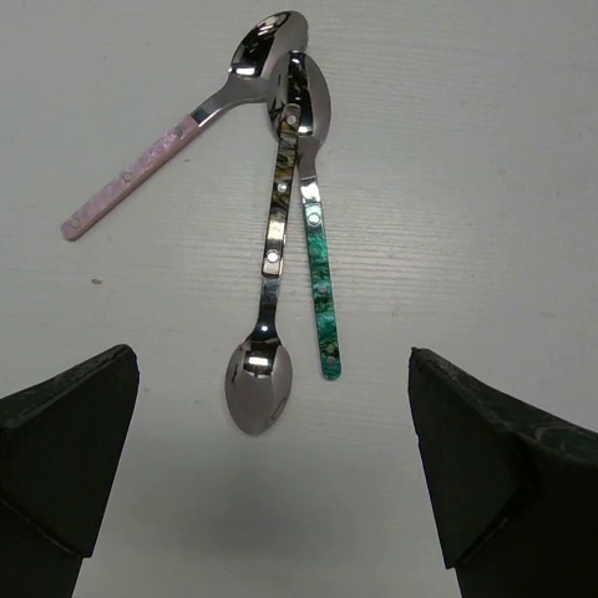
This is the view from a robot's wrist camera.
How far forward must the end effector still travel before its fingertips draw even with the pink handle near (x=186, y=131)? Use inches.
8.3
Measured only along the gripper's pointing direction, how far away from the fingertips is the marbled-handled spoon near (x=282, y=31)? Use inches.
9.7
For alignment with the pink handle near (x=186, y=131), what lateral step should the arm take? Use inches.
left by 2.5
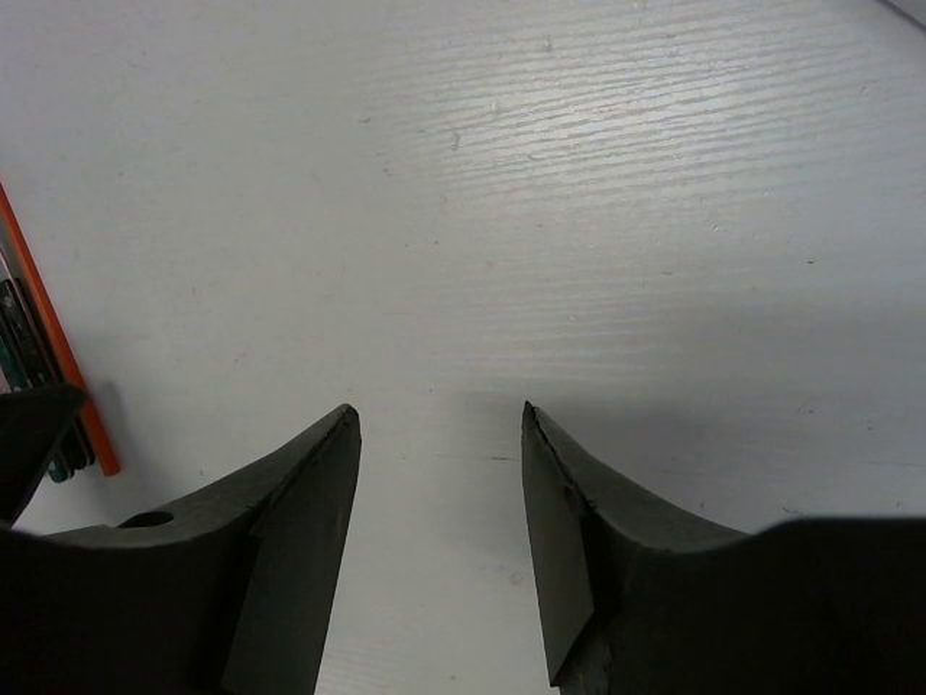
How far forward must the end effector still travel before its fingertips draw even with the ridged orange chopstick near (x=91, y=419)? Use inches.
3.7
For alignment with the ridged orange chopstick near (x=91, y=419), what lateral step should the arm take? Use inches.
left by 8.2
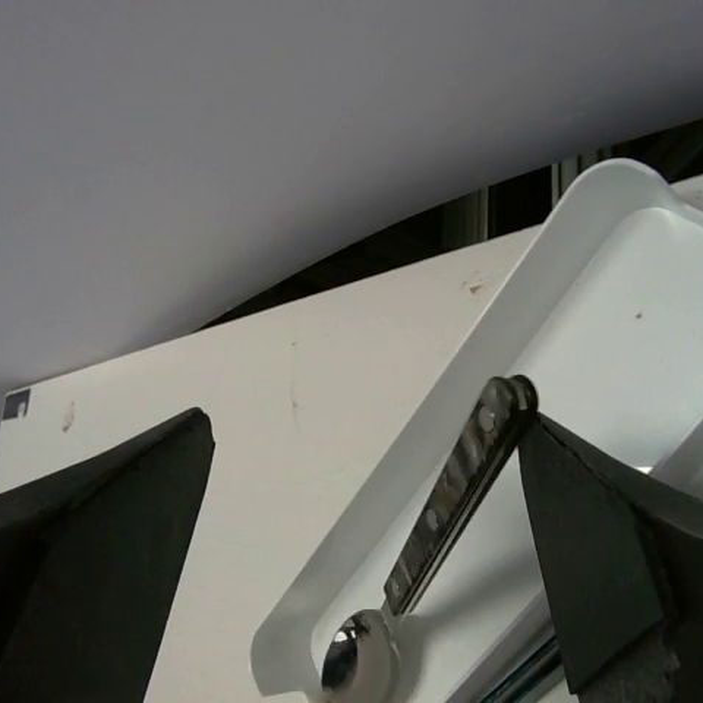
How far forward must the end effector still travel before its fingertips draw even with the white tray near (x=643, y=314)? Use inches.
2.5
For alignment with the white tray near (x=643, y=314), what lateral step should the arm take? Use inches.
right by 3.9
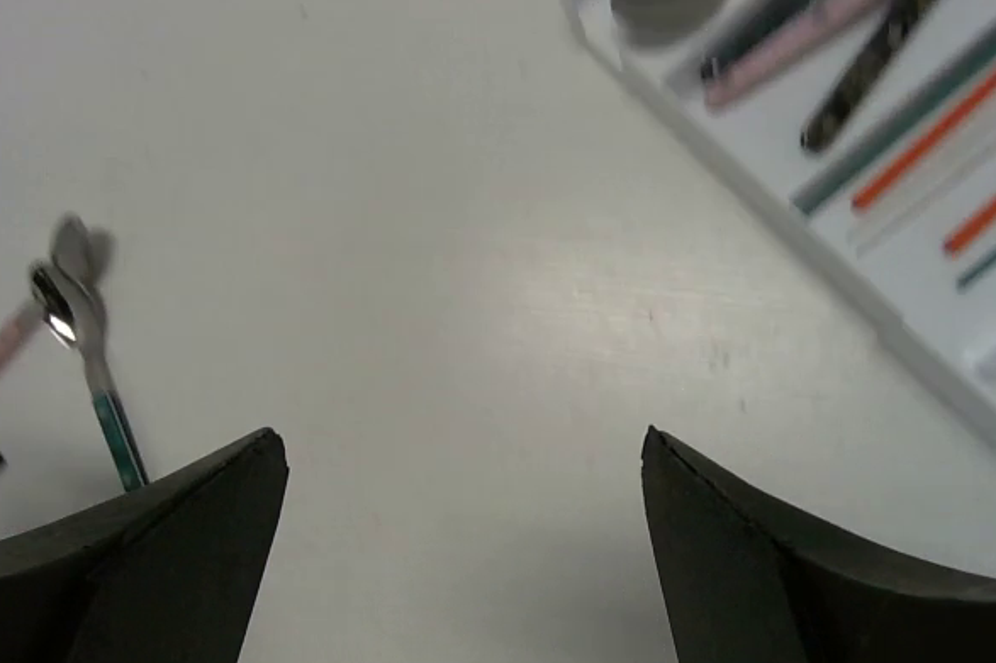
How far forward must the end effector still travel before its fingertips draw even with the white tray near (x=944, y=329)? Use inches.
4.6
For alignment with the white tray near (x=944, y=329), what lateral step should the arm take? Use inches.
right by 8.0
